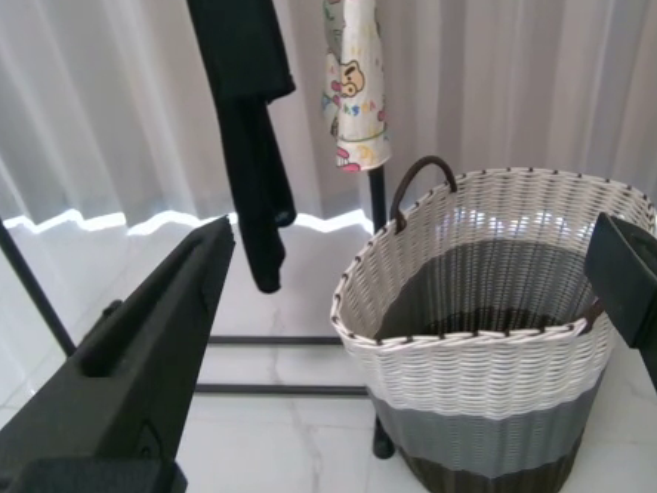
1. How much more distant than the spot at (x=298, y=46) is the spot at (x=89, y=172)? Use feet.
1.2
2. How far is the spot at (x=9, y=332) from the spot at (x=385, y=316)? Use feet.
3.5
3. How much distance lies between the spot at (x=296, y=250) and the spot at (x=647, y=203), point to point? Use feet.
3.1
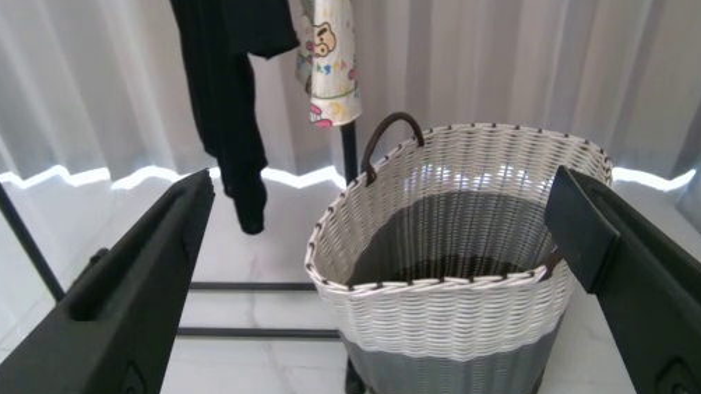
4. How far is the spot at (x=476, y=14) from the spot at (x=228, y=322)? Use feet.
3.3
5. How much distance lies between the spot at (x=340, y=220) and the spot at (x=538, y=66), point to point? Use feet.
3.0
